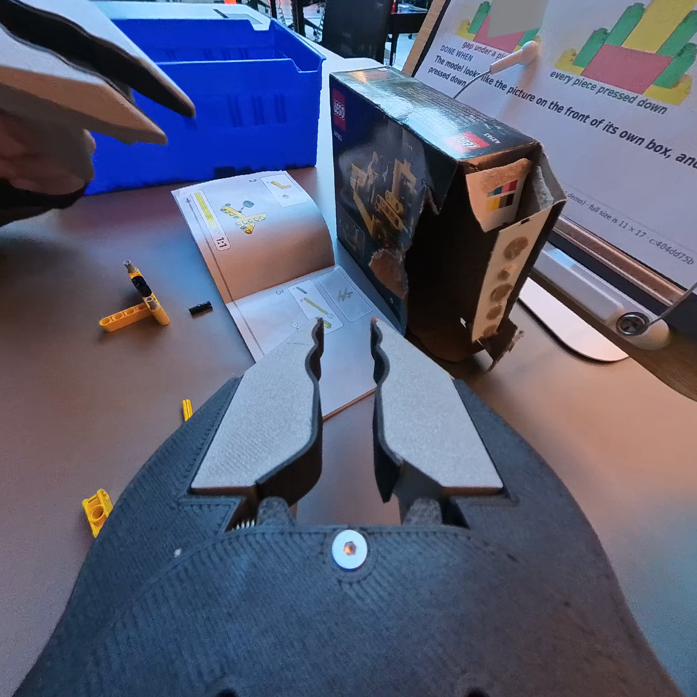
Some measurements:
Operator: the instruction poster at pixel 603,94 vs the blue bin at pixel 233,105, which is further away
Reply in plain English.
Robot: The more distant is the blue bin.
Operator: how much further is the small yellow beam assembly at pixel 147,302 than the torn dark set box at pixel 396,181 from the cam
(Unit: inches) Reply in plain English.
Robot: It's 1.3 inches farther away.
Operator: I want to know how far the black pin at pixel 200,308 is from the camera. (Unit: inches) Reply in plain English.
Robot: 8.8 inches, roughly.
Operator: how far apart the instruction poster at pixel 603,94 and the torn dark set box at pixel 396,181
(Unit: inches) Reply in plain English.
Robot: It's about 4.7 inches.
